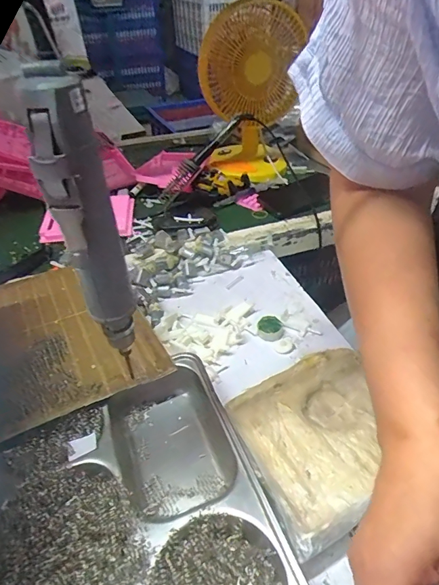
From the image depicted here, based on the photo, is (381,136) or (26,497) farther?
(26,497)

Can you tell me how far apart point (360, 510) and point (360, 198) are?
10.12 inches

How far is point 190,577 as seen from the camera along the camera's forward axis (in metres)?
0.31

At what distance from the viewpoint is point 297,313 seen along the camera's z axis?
1.928ft

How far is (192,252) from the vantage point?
0.67 m

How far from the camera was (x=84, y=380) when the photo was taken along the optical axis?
447 millimetres

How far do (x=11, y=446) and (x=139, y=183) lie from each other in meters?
0.63

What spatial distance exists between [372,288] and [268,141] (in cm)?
81.5

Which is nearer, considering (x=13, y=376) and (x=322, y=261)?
(x=13, y=376)

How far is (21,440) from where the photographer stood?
1.312 ft

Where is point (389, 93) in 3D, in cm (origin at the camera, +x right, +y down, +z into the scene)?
(10.6, -12.4, 26.2)

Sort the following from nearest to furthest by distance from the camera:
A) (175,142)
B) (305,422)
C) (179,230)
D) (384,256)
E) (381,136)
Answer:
(381,136)
(384,256)
(305,422)
(179,230)
(175,142)

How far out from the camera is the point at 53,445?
1.326 feet

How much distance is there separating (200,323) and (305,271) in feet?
2.60

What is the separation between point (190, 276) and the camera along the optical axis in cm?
64.6

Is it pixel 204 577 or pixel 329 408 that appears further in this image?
pixel 329 408

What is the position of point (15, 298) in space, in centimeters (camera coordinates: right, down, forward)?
(-28.7, 0.8, 59.5)

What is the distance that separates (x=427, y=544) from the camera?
21.5 centimetres

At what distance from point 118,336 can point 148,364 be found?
0.483 ft

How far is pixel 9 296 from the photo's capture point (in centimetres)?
59.9

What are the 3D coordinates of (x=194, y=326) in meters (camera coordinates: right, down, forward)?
(-0.034, 0.045, 0.567)

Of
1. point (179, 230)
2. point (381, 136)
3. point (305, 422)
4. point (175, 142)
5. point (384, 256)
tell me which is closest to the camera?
point (381, 136)

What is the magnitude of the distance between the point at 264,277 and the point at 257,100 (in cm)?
41.6
